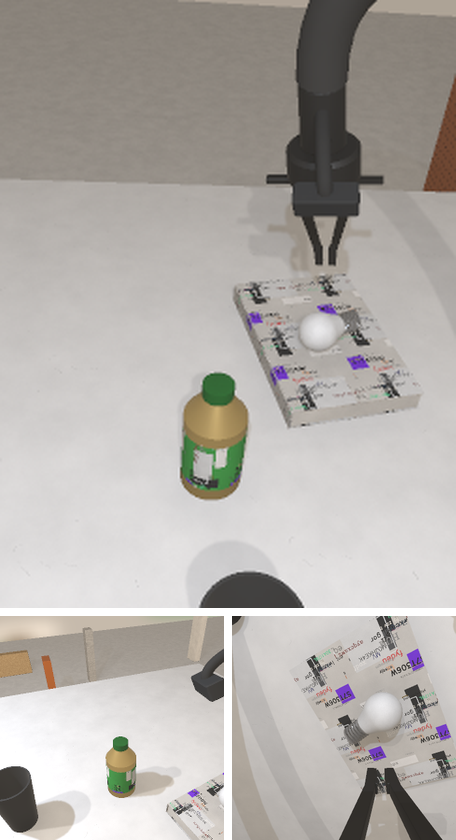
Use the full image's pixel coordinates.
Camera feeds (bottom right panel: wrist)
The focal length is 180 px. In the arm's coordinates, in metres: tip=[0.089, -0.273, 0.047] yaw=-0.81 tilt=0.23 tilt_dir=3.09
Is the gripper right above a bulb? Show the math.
Bulb: at (375, 717)
Where the gripper would land: (388, 723)
Error right in the picture ≈ -0.011 m
Error up in the picture ≈ 0.027 m
Picture right, in the arm's axes = (cos(yaw), sin(yaw)) = (cos(-0.81), sin(-0.81)) = (0.689, -0.724)
Picture up, in the arm's axes = (-sin(yaw), cos(yaw)) = (0.724, 0.689)
Move = error right * picture right + error up * picture up = -0.011 * (0.689, -0.724) + 0.027 * (0.724, 0.689) = (0.012, 0.027) m
Target = tip + move = (0.089, -0.273) + (0.012, 0.027) = (0.101, -0.246) m
Length of the move = sqrt(0.012^2 + 0.027^2) = 0.030 m
Lined up (within 0.02 m)? 0.030 >= 0.02, so no
